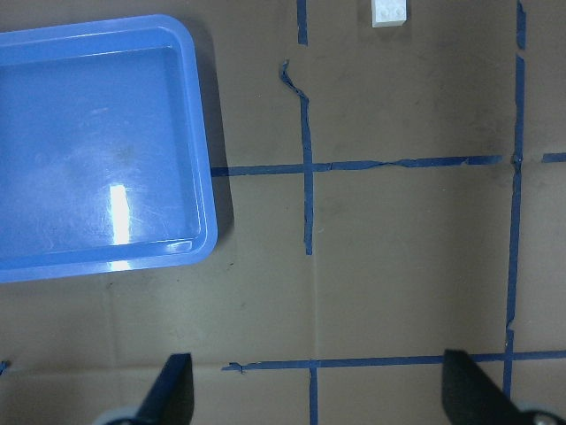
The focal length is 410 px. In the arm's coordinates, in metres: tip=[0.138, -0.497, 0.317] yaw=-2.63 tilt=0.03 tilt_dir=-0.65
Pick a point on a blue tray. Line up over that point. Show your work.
Blue tray: pixel (107, 192)
Where the gripper would land: (299, 238)
Offset right in the picture: about -0.222 m
Offset up in the picture: about 0.060 m
Picture right, in the arm's axes = (cos(yaw), sin(yaw)) = (cos(-2.63), sin(-2.63)) = (-0.872, -0.490)
Picture up, in the arm's axes = (-sin(yaw), cos(yaw)) = (0.490, -0.872)
Move = offset right * picture right + offset up * picture up = -0.222 * (-0.872, -0.490) + 0.060 * (0.490, -0.872) = (0.223, 0.056) m
Goal = tip + move = (0.138, -0.497) + (0.223, 0.056) = (0.361, -0.441) m
Distance to move = sqrt(0.223^2 + 0.056^2) = 0.230 m
Lined up already (within 0.02 m)? 0.230 >= 0.02, so no
